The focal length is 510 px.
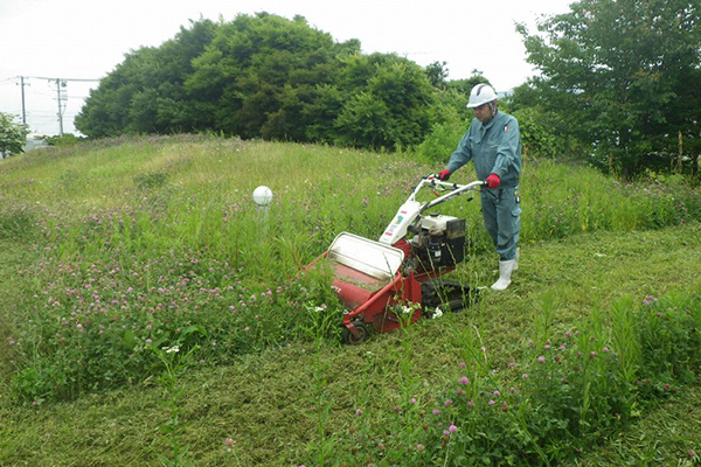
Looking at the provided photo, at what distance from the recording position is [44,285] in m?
4.49

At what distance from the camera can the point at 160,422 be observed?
2.95m

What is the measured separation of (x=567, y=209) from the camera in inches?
282

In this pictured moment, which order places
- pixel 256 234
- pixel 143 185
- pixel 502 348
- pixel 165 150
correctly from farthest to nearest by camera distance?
pixel 165 150, pixel 143 185, pixel 256 234, pixel 502 348

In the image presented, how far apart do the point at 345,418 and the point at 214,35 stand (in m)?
22.4

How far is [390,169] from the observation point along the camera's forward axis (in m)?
9.73

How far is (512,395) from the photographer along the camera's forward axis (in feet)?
8.41

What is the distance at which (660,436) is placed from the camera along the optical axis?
95.7 inches

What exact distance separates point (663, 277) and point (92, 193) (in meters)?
8.86

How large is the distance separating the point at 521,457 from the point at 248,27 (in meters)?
20.9

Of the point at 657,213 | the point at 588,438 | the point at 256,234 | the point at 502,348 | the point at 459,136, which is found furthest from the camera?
the point at 459,136

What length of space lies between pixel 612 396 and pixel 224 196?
6.23 meters

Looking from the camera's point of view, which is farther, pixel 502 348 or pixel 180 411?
pixel 502 348

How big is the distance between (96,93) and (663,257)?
32532 millimetres

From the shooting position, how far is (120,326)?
3.61 m

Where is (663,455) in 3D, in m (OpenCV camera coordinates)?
(1.41, 1.00, 2.31)

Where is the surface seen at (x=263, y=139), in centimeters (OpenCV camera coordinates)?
(-295, -319, 1742)

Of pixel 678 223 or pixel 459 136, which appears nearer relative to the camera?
pixel 678 223

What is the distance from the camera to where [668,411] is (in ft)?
8.46

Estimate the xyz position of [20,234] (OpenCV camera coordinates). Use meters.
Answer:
(-4.46, 0.01, 6.95)

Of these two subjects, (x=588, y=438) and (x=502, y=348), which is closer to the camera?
(x=588, y=438)

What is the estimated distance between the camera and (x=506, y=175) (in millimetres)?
4684

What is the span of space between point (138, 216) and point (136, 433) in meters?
4.18
